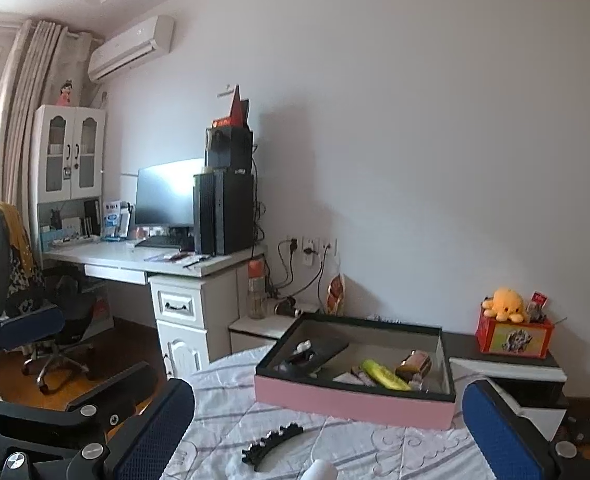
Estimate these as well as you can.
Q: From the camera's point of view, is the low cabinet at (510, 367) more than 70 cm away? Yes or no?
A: Yes
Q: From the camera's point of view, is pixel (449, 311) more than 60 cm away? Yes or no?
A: Yes
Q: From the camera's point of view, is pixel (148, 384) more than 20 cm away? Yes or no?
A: No
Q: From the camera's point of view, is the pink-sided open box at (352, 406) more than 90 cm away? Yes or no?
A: No
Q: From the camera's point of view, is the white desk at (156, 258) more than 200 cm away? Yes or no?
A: No
